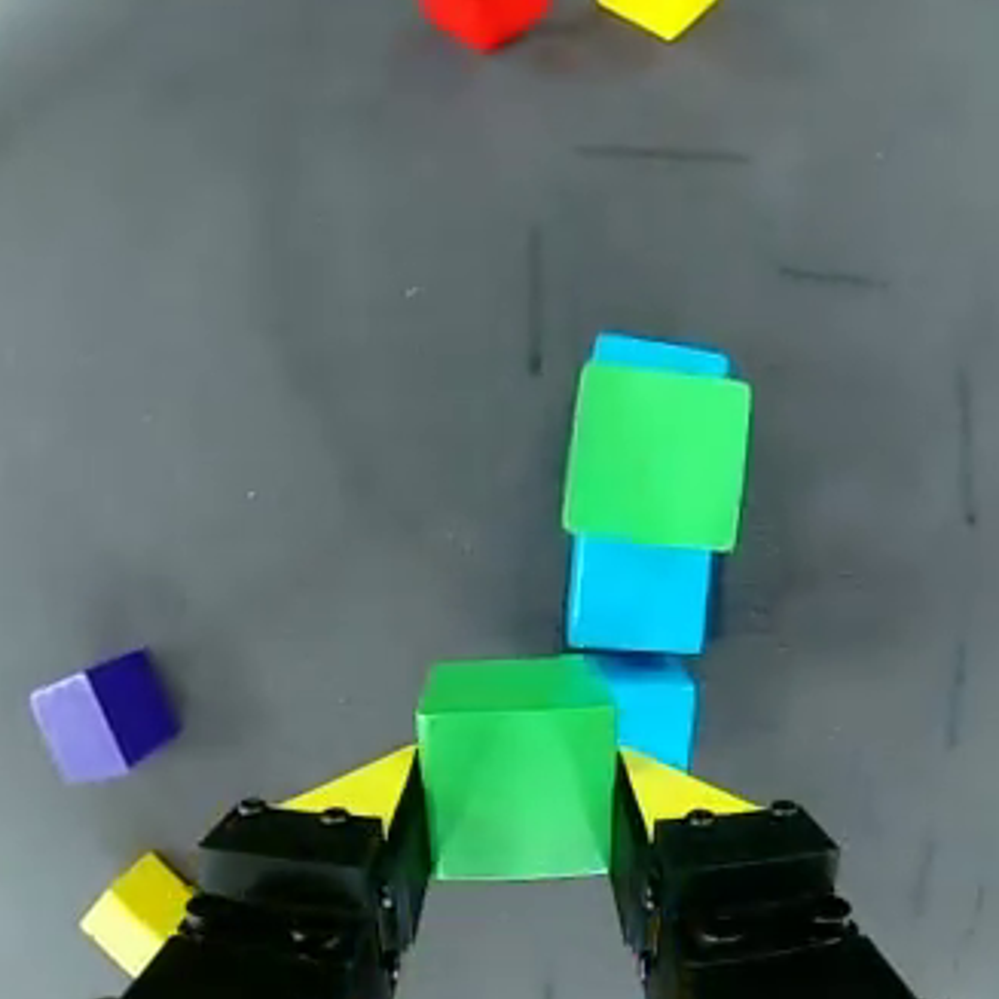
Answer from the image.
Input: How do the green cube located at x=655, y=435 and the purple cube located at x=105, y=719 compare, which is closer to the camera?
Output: Closer: the green cube
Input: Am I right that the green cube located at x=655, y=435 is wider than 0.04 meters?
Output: no
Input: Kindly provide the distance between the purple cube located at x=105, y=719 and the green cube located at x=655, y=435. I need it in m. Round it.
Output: 0.15 meters or so.
